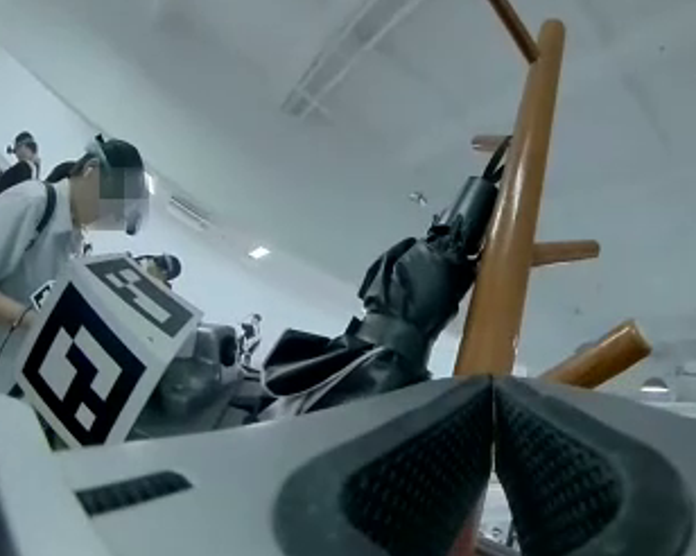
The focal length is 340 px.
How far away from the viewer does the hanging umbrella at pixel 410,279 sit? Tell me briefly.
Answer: Roughly 21 cm from the viewpoint.
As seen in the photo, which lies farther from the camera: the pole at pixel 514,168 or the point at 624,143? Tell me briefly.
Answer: The point at 624,143 is deeper.
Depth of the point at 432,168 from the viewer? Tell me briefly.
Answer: 364 cm or so.
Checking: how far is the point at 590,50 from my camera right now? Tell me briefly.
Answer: Maybe 156 cm.
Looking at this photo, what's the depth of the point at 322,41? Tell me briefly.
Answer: That's 254 cm.
